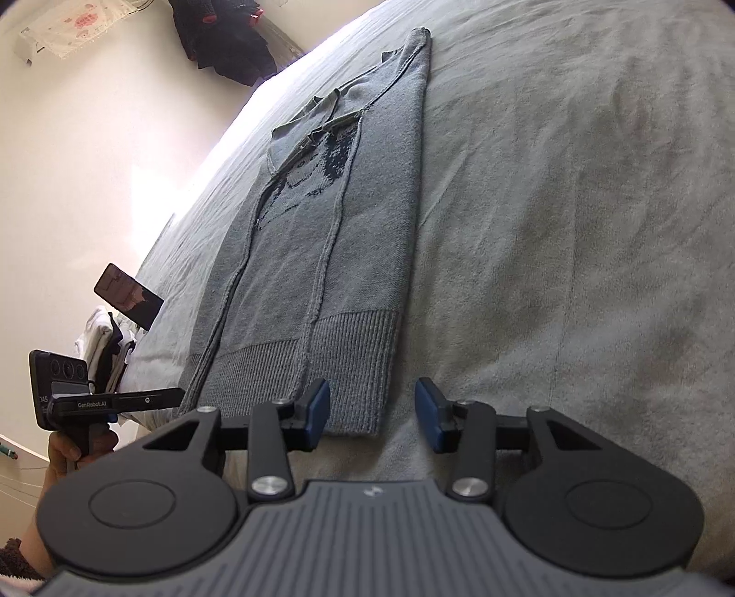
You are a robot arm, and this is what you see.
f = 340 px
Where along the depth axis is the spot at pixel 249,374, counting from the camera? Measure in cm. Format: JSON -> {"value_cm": 23.8}
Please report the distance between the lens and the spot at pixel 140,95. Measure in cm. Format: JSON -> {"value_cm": 155.2}
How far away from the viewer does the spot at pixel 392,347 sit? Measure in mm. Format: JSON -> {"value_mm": 169}
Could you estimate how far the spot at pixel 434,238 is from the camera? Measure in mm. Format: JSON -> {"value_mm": 187}
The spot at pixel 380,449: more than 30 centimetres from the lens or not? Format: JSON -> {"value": false}
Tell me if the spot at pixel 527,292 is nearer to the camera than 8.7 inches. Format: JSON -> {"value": true}
